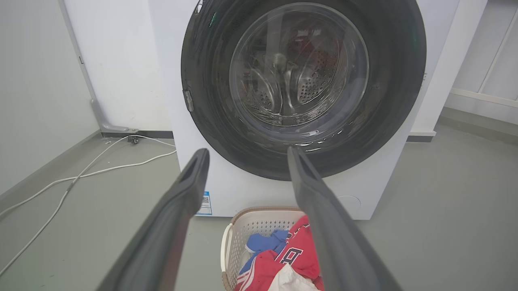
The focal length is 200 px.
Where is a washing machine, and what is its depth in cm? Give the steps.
Pixel: (292, 73)
Edge pixels: (168, 109), (417, 109)
Apparent size = 417 - 168 = 249 px
Actual size ~ 59.6 cm
Depth = focal length * actual size / apparent size = 200 * 59.6 / 249 = 47.9 cm
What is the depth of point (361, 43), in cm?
39.2
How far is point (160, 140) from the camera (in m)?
1.18
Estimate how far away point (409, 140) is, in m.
1.16
